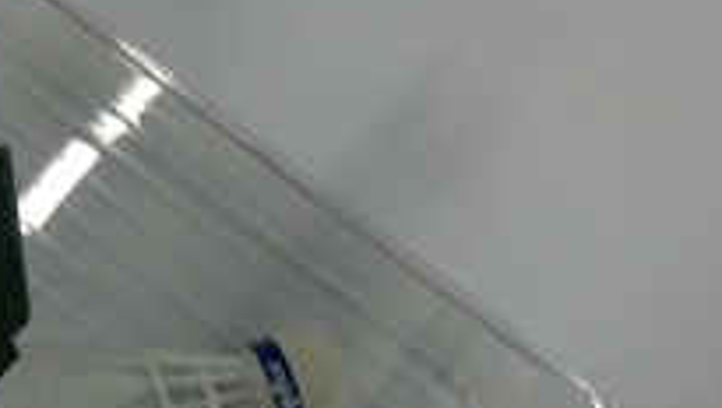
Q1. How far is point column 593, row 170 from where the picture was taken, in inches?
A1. Approximately 9.0 in

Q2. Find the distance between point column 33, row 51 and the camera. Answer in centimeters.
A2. Approximately 21.6 cm

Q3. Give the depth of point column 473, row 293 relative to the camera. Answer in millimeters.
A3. Approximately 219 mm

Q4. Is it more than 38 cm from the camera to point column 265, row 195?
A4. No

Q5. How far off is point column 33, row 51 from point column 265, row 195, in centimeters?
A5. Approximately 8.0 cm

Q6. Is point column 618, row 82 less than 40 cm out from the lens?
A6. Yes

